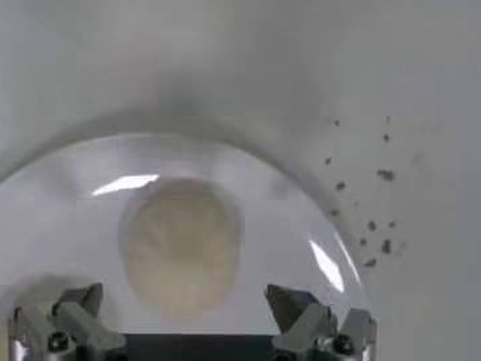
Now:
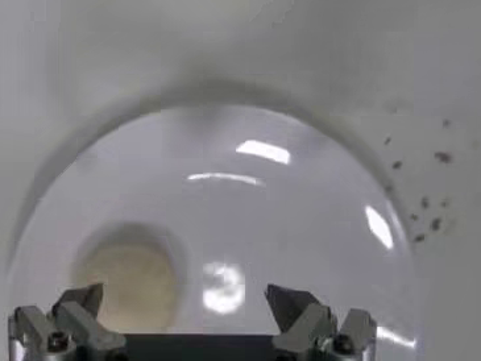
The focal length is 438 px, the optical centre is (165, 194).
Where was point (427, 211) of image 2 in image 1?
[376, 234]
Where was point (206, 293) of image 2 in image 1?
hidden
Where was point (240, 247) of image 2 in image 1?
[177, 289]
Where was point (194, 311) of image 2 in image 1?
out of view
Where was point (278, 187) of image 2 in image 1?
[215, 220]
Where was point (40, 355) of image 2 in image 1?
on the gripper
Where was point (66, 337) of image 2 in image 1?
on the gripper
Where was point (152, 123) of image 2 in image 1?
[66, 157]
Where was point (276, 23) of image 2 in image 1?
[200, 42]
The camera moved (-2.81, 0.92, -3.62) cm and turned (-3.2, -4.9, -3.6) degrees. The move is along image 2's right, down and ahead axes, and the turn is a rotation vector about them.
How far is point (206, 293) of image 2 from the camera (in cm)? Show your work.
Same point in image 1: hidden, so can't triangulate
Depth by eye ~ 34.9 cm
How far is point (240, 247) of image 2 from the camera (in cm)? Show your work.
Same point in image 1: (177, 289)
Lens distortion: small
With the camera's turn undone = (177, 289) rotated by (3.2, 4.9, 3.6) degrees = (209, 266)
Shift in x = 209 - 240 = -31 px
Pixels from centre = 209 - 165 = 44 px
Depth = (focal length * move right - pixels from centre * move ahead) / shift = (438 * (-2.81) - 44 * (-3.62)) / (-31) = (-1230.78 - (-159.28)) / (-31) = -1071.5 / (-31) = 34.6 cm
